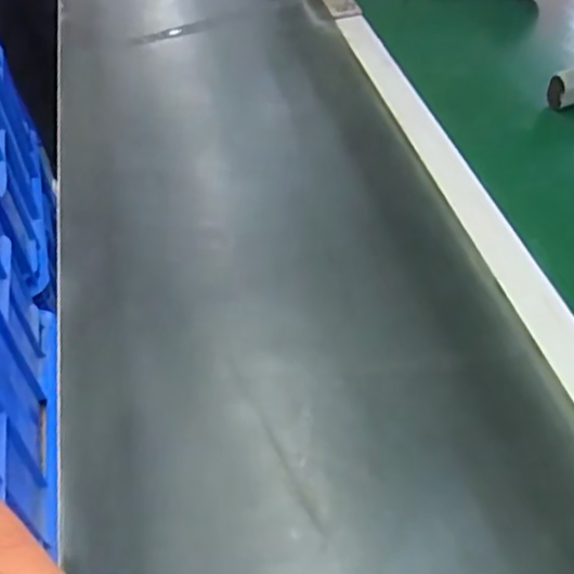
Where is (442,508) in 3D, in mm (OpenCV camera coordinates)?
(86, 123, 353)

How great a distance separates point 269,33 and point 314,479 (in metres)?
0.54

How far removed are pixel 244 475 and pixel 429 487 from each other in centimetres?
10.6

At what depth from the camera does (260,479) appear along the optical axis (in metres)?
0.37

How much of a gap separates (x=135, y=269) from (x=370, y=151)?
226 millimetres

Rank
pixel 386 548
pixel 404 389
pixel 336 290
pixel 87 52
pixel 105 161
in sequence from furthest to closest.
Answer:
pixel 87 52 → pixel 105 161 → pixel 336 290 → pixel 404 389 → pixel 386 548

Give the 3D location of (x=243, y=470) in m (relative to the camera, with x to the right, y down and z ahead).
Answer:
(-0.026, 0.107, 0.374)

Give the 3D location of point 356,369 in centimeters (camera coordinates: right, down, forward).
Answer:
(4.5, 5.3, 40.8)

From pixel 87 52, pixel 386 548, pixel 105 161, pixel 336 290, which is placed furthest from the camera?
pixel 87 52

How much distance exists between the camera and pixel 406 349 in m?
0.41

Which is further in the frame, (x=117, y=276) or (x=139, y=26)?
(x=139, y=26)

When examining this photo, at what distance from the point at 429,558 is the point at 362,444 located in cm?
7.1

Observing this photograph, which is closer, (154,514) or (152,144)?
(154,514)

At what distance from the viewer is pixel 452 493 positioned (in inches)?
14.04

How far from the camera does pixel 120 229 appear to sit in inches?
20.78

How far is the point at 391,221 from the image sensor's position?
491 mm

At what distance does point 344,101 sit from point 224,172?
0.14 meters

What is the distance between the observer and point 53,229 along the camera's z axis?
121.1 centimetres

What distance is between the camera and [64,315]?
0.46 m

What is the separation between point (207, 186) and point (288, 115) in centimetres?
12.7

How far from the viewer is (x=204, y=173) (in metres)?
0.59

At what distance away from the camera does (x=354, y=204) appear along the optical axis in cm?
51.4

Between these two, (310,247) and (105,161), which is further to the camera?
(105,161)
